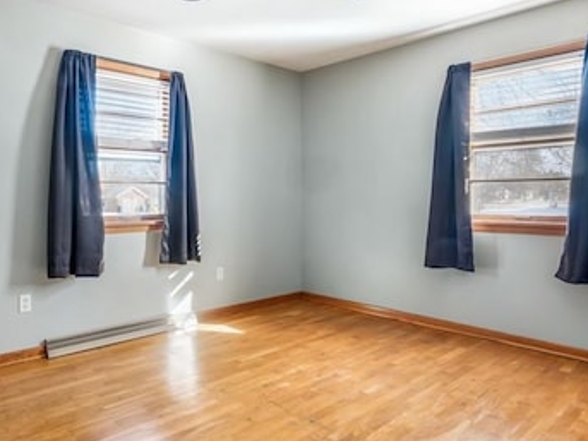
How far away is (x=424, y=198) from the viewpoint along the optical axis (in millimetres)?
4187

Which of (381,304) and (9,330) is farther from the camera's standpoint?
(381,304)

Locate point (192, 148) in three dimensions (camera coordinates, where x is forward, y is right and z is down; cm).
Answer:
(390, -91, -64)

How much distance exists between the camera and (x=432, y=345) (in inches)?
143

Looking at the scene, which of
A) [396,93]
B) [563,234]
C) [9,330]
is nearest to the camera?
[9,330]

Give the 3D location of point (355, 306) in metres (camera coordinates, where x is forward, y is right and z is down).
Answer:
(4.69, 0.59, 0.86)

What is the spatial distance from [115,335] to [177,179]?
1.37 metres

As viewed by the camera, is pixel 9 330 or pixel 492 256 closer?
pixel 9 330

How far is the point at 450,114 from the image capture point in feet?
12.7

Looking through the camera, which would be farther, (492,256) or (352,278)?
(352,278)

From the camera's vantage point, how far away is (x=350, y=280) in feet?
15.6

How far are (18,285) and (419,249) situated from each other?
130 inches

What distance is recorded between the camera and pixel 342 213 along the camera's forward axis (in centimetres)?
480

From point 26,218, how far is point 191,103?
1754mm

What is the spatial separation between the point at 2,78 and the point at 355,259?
3.47 m

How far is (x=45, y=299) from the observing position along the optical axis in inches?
122

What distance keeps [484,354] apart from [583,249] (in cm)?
98

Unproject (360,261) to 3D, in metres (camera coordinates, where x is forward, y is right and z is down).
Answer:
(4.66, 0.64, 0.41)

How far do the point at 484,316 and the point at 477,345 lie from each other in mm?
307

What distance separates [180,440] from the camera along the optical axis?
209cm

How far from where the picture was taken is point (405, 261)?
4.34 m

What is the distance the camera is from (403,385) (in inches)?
112

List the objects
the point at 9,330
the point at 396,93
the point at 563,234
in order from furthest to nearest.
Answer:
the point at 396,93, the point at 563,234, the point at 9,330
